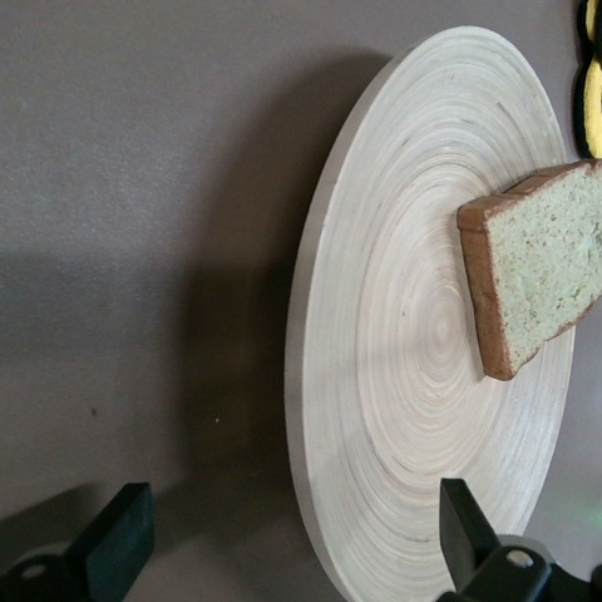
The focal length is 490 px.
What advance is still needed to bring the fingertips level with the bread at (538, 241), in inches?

around 5.8 in

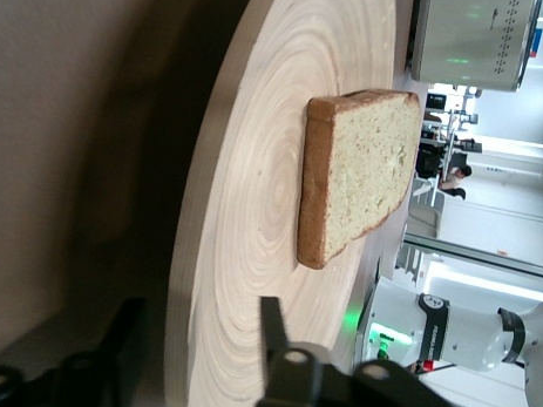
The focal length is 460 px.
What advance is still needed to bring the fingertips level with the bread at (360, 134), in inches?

around 5.7 in

